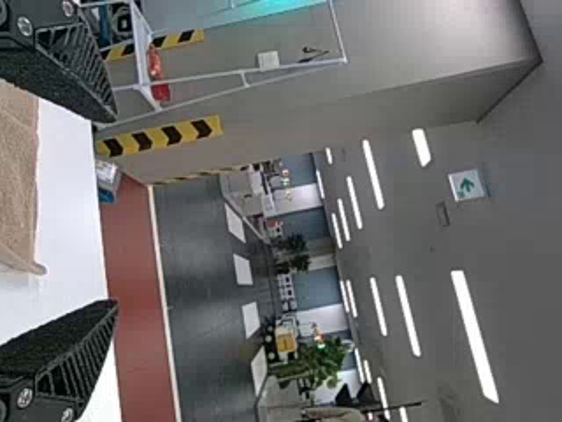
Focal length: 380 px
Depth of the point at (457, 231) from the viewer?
about 3.78 metres

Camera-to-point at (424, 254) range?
about 4.88 metres

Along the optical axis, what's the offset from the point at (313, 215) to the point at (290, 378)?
about -2.47 metres

